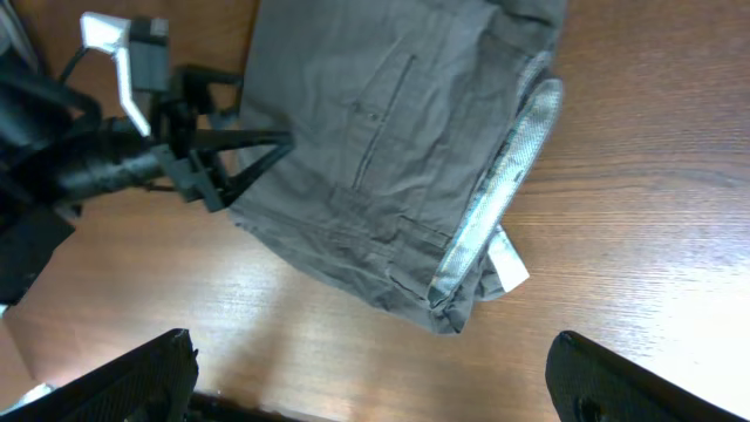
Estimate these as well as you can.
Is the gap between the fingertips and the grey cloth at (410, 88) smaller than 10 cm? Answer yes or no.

No.

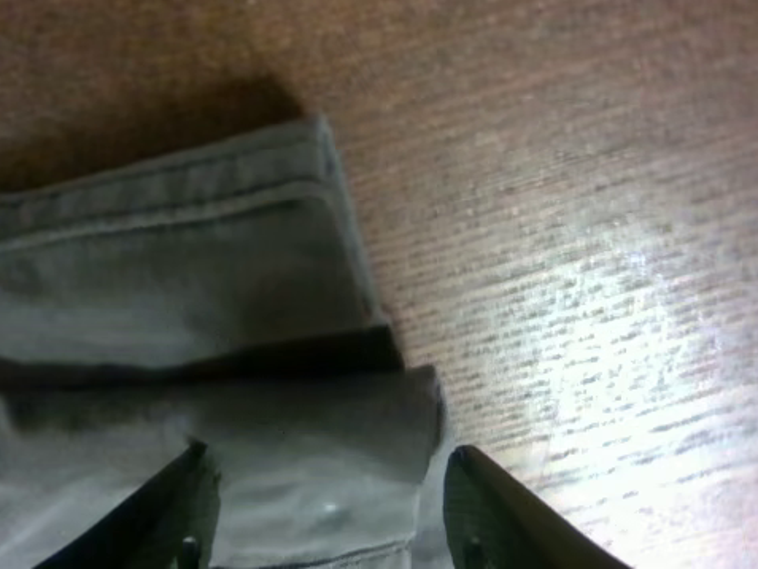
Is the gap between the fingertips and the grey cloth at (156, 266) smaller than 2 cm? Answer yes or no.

No.

